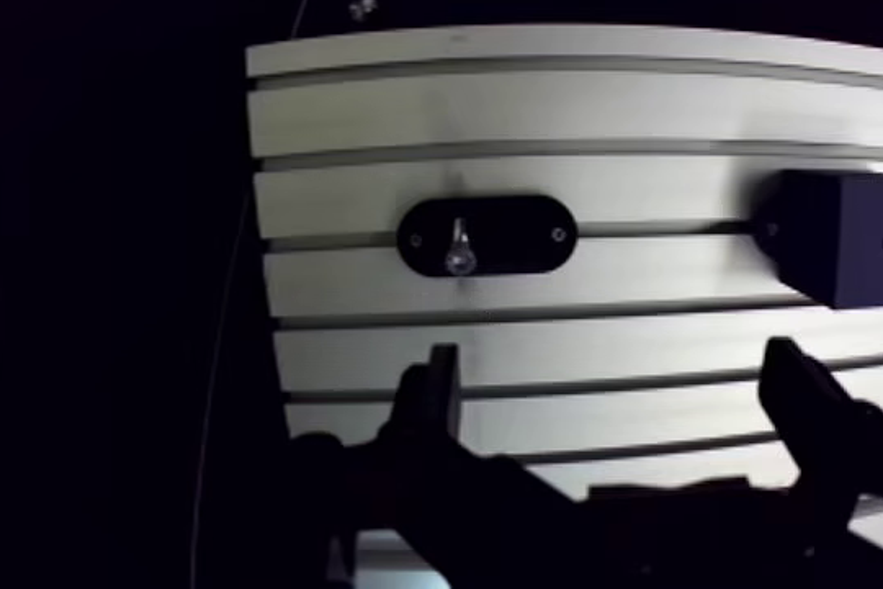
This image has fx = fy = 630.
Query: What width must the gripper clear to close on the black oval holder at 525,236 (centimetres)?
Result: 4.6 centimetres.
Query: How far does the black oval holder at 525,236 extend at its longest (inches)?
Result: 4.1 inches.
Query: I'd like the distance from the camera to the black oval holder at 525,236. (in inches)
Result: 14.1 inches.
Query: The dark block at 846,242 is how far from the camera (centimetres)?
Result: 30.8 centimetres.
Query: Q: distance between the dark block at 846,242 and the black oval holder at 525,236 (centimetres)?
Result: 18.3 centimetres.
